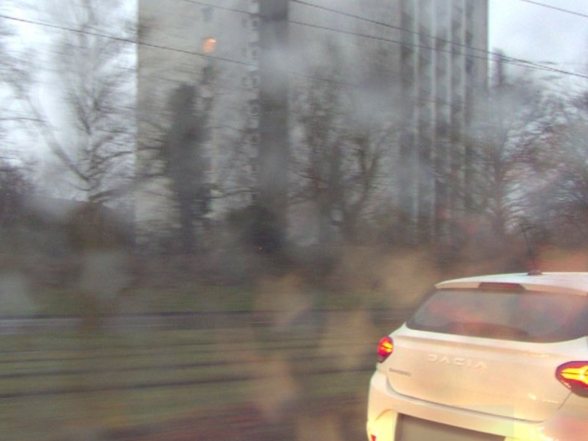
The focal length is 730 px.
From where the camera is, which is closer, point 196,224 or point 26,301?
point 26,301

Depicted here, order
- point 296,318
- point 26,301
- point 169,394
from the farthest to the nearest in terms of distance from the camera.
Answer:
point 26,301, point 296,318, point 169,394

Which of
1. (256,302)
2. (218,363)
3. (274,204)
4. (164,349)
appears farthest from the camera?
(274,204)

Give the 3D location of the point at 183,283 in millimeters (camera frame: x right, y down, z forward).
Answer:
(-4534, 2455, 29514)

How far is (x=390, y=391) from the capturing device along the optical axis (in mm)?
3893

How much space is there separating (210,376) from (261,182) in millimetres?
31765

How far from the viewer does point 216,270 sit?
31.7m

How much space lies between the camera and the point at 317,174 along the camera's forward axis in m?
35.8

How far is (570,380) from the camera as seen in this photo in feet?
12.3

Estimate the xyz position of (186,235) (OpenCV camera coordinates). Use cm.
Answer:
(-521, 67, 3500)

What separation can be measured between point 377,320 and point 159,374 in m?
5.56

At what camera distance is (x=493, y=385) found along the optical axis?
3661mm

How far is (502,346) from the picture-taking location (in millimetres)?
3785

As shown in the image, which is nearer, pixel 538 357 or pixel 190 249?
pixel 538 357

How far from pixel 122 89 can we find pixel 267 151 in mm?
34904

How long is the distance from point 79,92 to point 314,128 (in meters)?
29.5

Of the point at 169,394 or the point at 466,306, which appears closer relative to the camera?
the point at 466,306

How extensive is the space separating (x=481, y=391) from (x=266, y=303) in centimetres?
2540

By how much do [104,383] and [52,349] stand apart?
6.88 meters

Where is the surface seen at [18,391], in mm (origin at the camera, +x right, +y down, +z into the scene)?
(-2959, 1772, 7386)

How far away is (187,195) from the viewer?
35001 millimetres

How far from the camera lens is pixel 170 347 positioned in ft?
39.4

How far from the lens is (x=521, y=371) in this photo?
12.2ft
